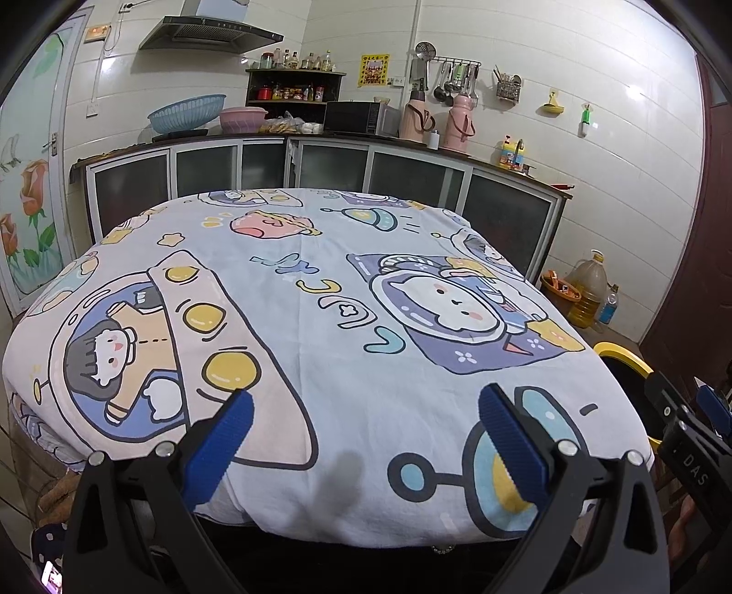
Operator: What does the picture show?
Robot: A kitchen seen past black and blue gripper fingers, with a large cartoon-print cloth spread out in front of a counter with cabinets, a microwave and hanging utensils.
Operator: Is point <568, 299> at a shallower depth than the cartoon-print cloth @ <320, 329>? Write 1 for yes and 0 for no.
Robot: 0
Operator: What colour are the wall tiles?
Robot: The wall tiles are white.
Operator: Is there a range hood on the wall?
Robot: Yes, at the upper left.
